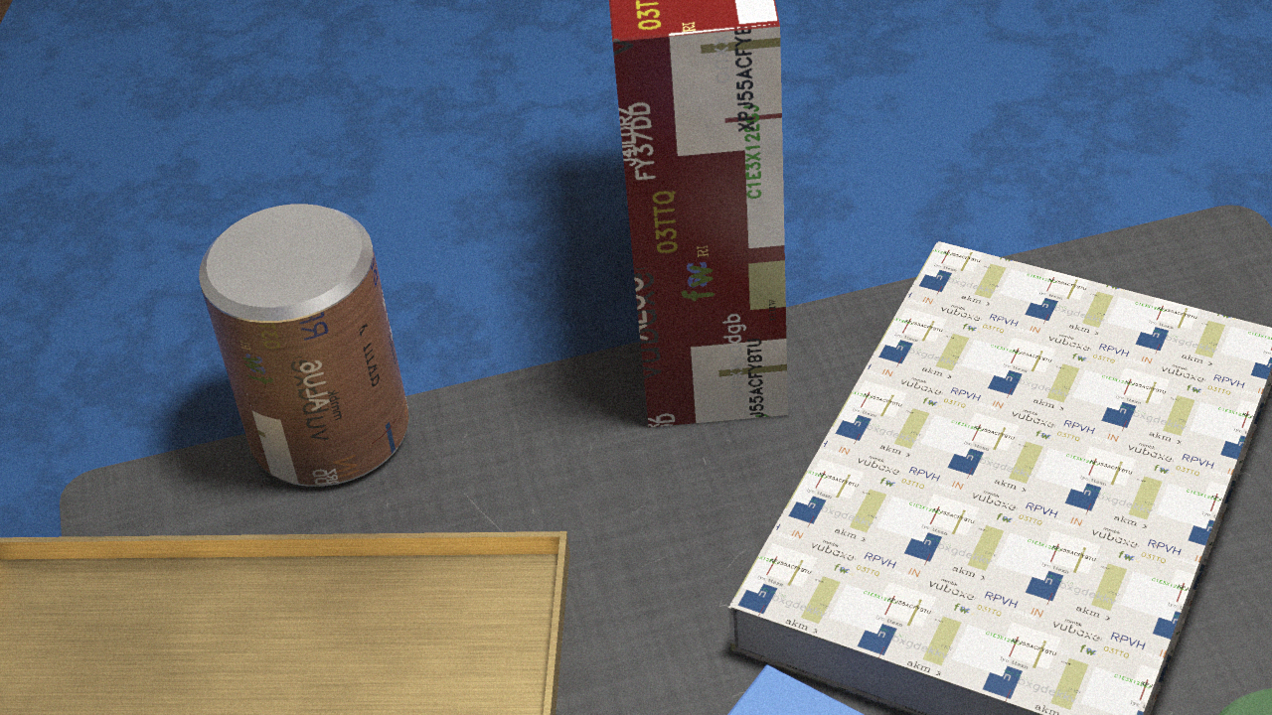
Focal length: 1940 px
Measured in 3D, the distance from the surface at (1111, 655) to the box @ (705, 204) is 24.0 cm.
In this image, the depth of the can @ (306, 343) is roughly 80.6 cm.
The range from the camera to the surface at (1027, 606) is 76.0 cm.
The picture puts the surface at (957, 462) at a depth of 81.6 cm.
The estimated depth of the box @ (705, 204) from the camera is 79.2 cm.
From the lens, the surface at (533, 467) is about 87.1 cm away.
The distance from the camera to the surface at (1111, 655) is 74.0 cm.
